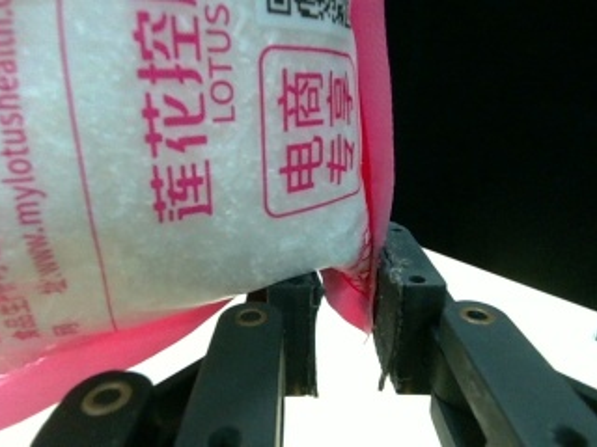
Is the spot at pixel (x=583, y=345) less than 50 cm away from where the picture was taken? Yes
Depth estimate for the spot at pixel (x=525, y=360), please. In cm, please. The camera is 6.1 cm from the spot at pixel (x=525, y=360).
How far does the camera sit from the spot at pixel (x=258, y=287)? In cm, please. It's about 8.2 cm away.
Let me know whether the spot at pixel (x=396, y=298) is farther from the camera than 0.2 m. No
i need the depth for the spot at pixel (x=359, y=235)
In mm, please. Its depth is about 88 mm.
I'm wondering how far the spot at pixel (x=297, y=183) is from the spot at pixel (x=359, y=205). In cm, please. Roughly 1.6 cm in a straight line.
